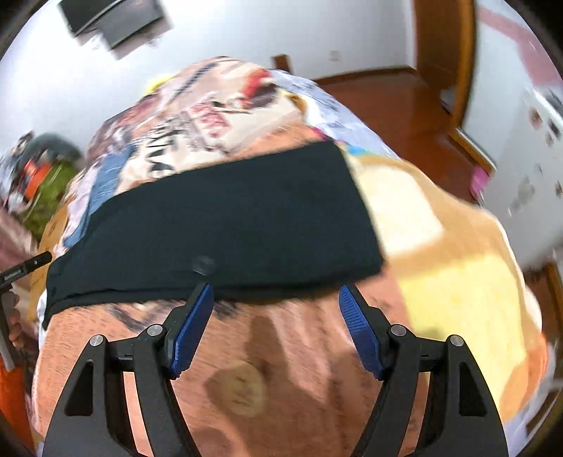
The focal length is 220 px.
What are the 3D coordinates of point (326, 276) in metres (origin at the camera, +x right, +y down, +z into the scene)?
(0.037, 0.031, 0.154)

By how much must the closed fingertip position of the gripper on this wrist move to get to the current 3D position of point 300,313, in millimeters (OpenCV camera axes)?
(18, 25, 28)

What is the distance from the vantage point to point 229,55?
1.068 metres

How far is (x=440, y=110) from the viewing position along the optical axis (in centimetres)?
100.5

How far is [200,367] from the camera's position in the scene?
12.5 cm

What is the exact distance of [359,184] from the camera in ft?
0.659

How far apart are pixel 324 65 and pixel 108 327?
6.109 ft

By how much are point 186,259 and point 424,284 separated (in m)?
0.188

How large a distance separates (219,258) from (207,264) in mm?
11

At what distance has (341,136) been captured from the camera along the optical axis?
29.3 cm

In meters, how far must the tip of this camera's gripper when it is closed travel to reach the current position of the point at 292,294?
0.036

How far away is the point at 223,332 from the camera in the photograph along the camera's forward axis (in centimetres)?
14.5

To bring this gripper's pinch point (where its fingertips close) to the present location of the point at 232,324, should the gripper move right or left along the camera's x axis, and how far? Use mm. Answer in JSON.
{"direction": "left", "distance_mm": 33}

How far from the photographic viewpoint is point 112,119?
0.591m

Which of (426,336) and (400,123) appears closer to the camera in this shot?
(426,336)

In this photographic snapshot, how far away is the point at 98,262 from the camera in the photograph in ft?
0.610

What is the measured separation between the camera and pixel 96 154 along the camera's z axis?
1.818 ft

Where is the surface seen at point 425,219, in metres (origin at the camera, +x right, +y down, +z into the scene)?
(0.136, -0.012, 0.163)

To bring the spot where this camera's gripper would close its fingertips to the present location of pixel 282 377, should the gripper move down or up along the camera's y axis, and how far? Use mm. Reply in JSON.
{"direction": "down", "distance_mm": 65}

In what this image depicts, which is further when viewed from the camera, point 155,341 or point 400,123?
point 400,123

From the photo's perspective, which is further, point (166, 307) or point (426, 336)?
point (166, 307)

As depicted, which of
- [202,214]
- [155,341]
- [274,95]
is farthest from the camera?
[274,95]

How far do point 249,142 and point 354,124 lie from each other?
180 millimetres

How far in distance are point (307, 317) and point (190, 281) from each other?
93 mm

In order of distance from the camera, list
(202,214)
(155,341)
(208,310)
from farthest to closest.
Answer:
(202,214) → (208,310) → (155,341)

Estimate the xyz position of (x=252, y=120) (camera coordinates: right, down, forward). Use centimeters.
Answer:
(-3.9, -19.7, 34.2)
